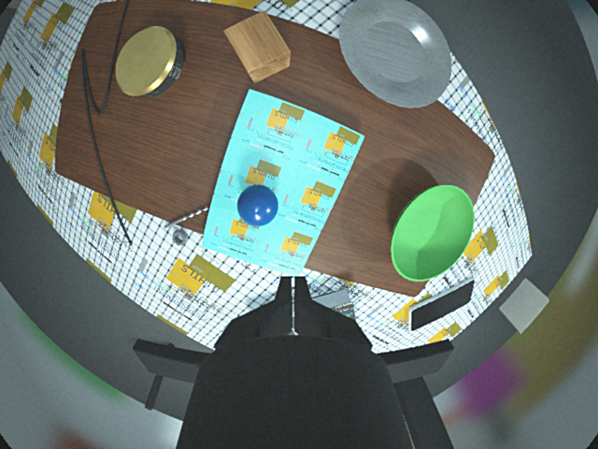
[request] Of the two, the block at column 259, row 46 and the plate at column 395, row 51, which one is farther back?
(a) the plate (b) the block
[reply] (a)
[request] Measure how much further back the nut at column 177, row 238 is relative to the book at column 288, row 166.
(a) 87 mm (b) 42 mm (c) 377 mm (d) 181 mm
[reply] (b)
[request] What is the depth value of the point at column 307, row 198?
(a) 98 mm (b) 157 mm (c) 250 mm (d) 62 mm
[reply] (c)
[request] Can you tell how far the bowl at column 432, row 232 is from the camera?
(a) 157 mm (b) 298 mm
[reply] (b)
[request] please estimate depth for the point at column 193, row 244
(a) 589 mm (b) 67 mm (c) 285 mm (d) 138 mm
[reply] (c)
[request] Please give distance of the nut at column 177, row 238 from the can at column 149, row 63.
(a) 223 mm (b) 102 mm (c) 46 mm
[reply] (a)
